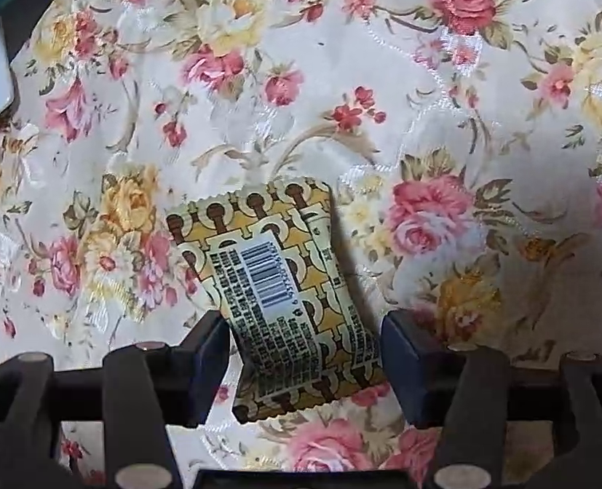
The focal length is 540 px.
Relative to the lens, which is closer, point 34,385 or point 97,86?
point 34,385

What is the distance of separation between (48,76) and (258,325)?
0.16 m

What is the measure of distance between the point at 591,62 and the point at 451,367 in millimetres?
116

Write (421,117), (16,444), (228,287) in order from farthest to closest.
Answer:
1. (421,117)
2. (228,287)
3. (16,444)

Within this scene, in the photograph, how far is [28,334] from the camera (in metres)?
0.23

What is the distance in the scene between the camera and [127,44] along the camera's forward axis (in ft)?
0.67

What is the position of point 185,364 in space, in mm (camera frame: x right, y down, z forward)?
(-23, 24, 105)

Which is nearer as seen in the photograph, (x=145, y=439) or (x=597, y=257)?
(x=145, y=439)

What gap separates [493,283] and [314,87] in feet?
0.29

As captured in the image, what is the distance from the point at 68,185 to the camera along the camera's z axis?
8.81 inches

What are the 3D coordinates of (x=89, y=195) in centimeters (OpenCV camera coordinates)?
(-9.0, -1.9, 21.7)

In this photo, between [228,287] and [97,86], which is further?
[97,86]

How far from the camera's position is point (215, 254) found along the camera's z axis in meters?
0.14

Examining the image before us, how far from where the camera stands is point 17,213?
0.23m

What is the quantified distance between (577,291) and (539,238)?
0.071 feet

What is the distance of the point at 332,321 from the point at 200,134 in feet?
0.29

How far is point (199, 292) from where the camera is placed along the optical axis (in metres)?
0.19

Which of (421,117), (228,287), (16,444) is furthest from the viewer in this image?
(421,117)

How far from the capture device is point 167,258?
200mm

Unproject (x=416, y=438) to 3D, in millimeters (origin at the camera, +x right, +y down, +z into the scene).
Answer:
(37, 64, 168)

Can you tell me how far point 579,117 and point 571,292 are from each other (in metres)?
0.06

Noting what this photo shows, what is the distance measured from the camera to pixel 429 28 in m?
0.17

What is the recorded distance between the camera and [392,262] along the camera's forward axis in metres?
0.17
